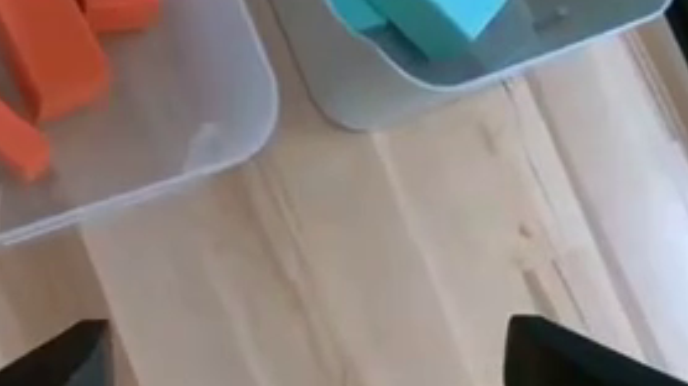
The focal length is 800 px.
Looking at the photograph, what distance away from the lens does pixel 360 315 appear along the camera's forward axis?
34.7 cm

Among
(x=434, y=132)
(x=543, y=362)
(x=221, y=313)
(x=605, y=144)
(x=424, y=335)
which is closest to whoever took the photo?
(x=543, y=362)

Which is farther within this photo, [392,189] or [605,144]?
[605,144]

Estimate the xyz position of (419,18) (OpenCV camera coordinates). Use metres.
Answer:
(0.031, -0.073, 0.346)

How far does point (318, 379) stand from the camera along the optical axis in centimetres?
33.4

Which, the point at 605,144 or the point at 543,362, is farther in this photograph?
the point at 605,144

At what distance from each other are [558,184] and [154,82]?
19.6 centimetres

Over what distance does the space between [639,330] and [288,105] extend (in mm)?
198

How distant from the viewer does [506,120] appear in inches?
15.54

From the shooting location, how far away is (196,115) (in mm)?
339

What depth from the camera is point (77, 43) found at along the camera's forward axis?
0.951ft

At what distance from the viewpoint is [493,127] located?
0.391 m

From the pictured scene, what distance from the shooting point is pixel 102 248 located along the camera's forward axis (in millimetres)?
312

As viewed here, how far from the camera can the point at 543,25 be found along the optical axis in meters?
0.400

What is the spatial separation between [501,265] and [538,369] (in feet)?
0.927

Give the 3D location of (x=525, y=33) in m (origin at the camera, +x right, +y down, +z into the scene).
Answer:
(0.086, -0.076, 0.400)

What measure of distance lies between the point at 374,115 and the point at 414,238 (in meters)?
0.063

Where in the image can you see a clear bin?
[226, 58]
